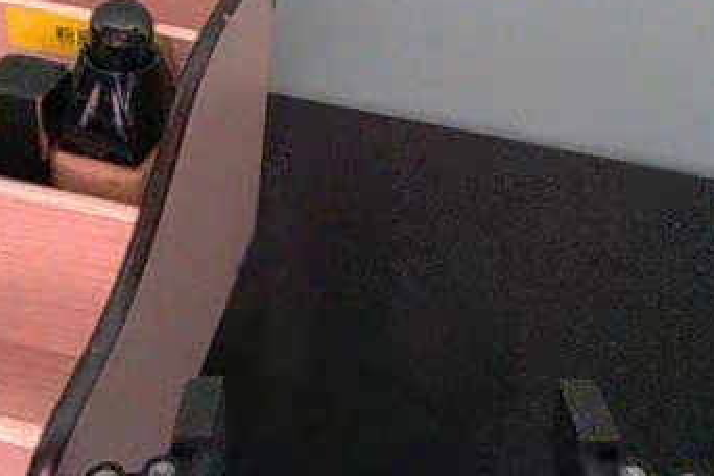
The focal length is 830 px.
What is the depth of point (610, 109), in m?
0.44
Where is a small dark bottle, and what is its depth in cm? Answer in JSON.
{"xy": [120, 99], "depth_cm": 21.6}
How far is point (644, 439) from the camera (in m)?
0.30
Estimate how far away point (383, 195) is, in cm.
39.9
